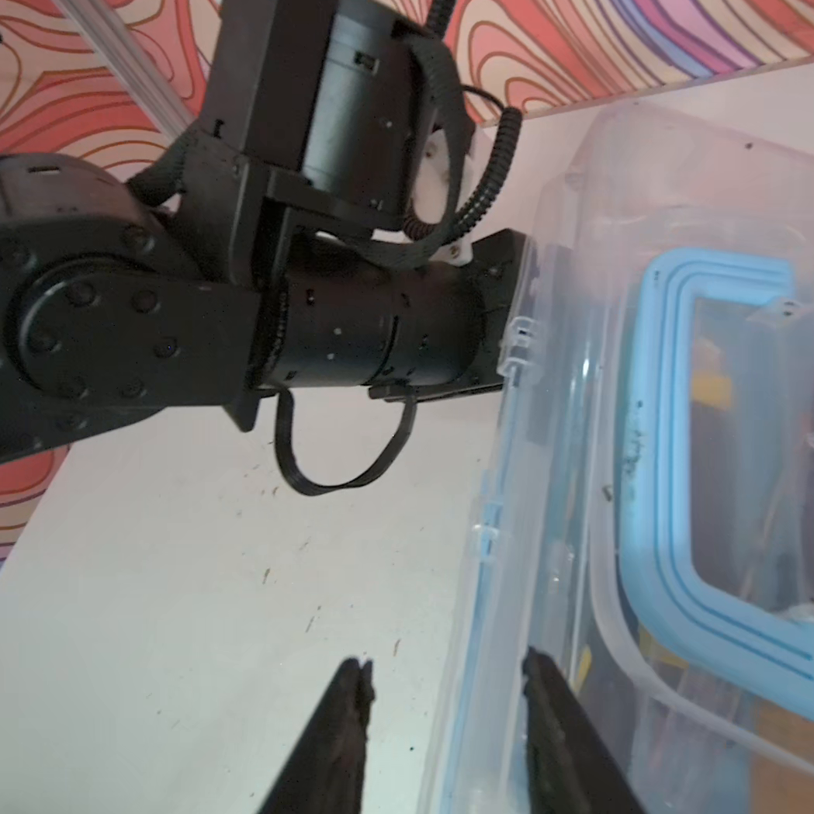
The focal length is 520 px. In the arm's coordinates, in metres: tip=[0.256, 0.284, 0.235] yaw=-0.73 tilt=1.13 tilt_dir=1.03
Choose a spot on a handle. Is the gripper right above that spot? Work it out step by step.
Handle: at (649, 488)
Where the gripper would land: (600, 747)
Gap right in the image ≈ 0.048 m
Gap up in the image ≈ 0.065 m
Image right, in the arm's axes = (cos(yaw), sin(yaw)) = (cos(-0.73), sin(-0.73)) = (0.745, -0.667)
Image up, in the arm's axes = (-sin(yaw), cos(yaw)) = (0.667, 0.745)
Move = gap right × image right + gap up × image up = 0.048 × (0.745, -0.667) + 0.065 × (0.667, 0.745) = (0.079, 0.016) m
Target = tip + move = (0.256, 0.284) + (0.079, 0.016) = (0.335, 0.300) m
Distance to move = √(0.079² + 0.016²) = 0.081 m
Lined up (within 0.02 m)? 0.081 ≥ 0.02, so no
